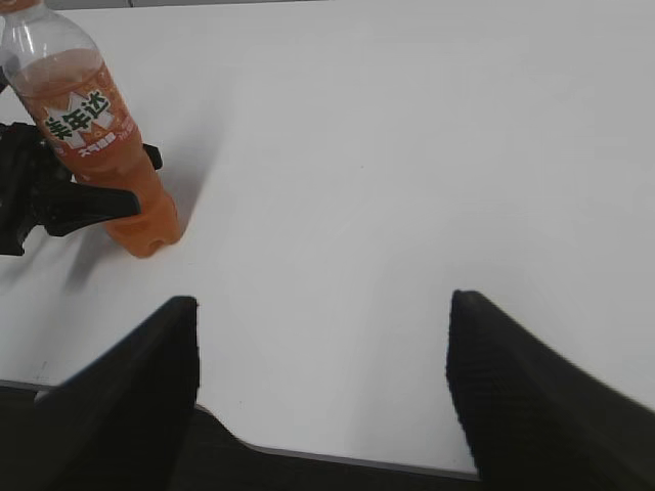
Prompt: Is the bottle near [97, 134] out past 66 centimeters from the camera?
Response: no

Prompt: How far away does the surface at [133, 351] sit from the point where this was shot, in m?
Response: 0.091 meters

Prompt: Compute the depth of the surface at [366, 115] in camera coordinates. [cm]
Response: 51.3 centimeters

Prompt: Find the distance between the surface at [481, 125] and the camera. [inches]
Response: 19.2 inches

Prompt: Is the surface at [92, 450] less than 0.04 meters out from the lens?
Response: no

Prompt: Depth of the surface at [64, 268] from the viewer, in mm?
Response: 436 millimeters

